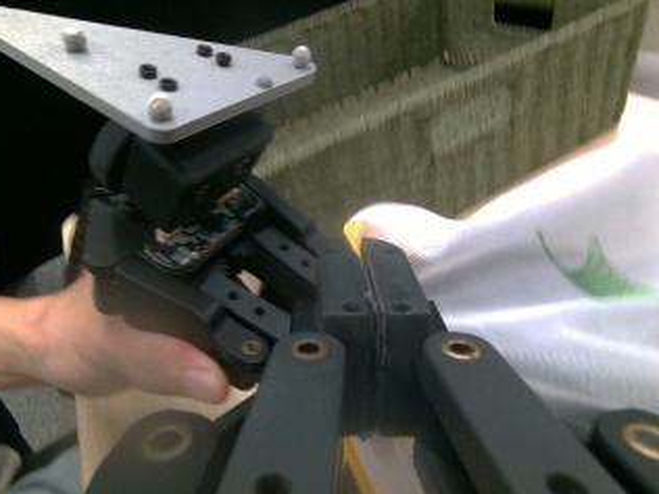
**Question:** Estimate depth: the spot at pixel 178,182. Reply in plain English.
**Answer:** 137 millimeters or so.

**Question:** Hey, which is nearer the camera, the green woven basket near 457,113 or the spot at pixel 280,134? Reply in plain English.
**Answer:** The green woven basket near 457,113 is closer.

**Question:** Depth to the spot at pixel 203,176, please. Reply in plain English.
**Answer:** I'd estimate 144 millimeters.

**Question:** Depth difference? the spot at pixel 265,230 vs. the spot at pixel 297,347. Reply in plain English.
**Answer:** Looks like 108 millimeters.

